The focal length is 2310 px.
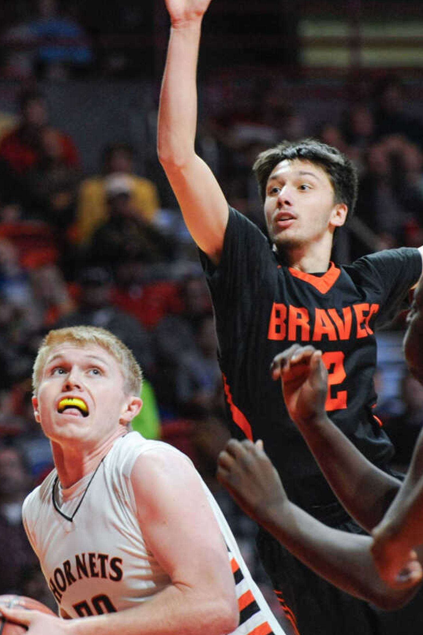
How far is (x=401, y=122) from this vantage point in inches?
964

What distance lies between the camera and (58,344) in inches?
292

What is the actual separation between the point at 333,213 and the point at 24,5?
19990 millimetres

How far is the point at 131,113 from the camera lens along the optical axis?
25236 millimetres

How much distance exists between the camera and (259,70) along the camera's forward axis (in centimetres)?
2641

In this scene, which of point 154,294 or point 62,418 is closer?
point 62,418

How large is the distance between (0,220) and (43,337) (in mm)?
3645

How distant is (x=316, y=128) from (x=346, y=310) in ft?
59.7

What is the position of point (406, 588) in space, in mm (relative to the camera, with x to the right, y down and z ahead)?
(448, 622, 5297)

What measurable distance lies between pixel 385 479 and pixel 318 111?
808 inches

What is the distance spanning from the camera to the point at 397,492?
19.1 ft

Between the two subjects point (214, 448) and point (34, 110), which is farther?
point (34, 110)

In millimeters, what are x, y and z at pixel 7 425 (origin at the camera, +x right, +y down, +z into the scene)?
(-1506, 800, 17042)

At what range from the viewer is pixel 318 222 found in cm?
817

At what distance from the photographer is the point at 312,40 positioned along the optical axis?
2826 centimetres

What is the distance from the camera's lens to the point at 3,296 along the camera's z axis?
60.8ft

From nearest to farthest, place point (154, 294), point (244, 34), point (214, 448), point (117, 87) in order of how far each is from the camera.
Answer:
1. point (214, 448)
2. point (154, 294)
3. point (117, 87)
4. point (244, 34)

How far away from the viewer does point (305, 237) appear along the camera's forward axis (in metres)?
8.13

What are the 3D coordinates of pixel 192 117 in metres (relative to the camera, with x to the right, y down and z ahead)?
(-0.06, -0.65, 7.47)

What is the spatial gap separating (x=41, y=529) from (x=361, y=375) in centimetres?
122

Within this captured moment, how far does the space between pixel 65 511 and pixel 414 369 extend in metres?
1.72

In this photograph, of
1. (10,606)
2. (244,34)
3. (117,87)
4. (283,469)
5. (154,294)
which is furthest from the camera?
(244,34)

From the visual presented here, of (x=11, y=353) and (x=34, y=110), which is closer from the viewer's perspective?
(x=11, y=353)
